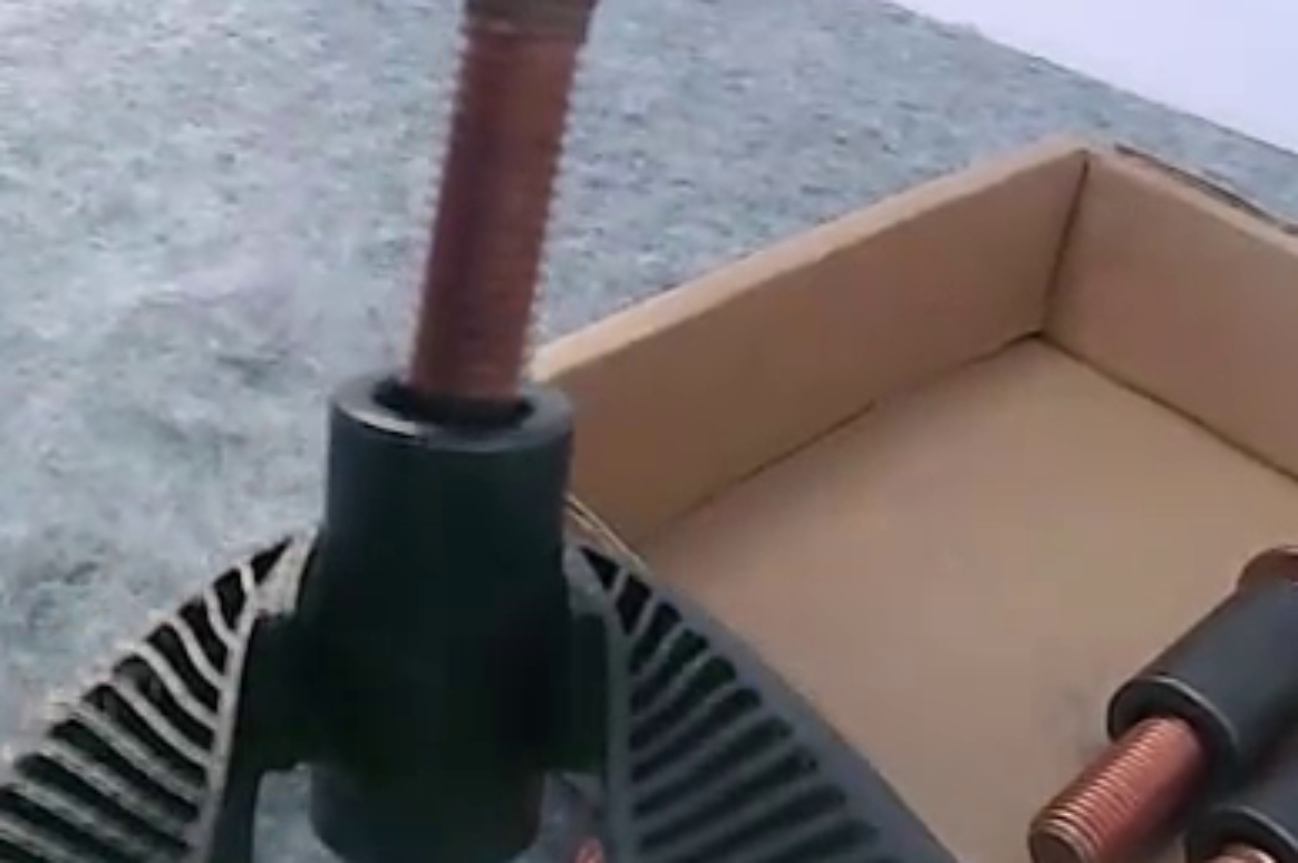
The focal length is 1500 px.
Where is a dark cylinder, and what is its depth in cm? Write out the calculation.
Position in the image: (433, 613)
Endpoints: (295, 627), (566, 631)
Apparent size = √((566 - 295)² + (631 - 627)²) = 271 px
Real size ≈ 2.0 cm
Distance = focal length · real size / apparent size = 1500 · 2.0 / 271 = 11.1 cm
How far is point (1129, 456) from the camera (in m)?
0.264
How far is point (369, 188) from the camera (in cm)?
30.3
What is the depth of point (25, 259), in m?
0.261
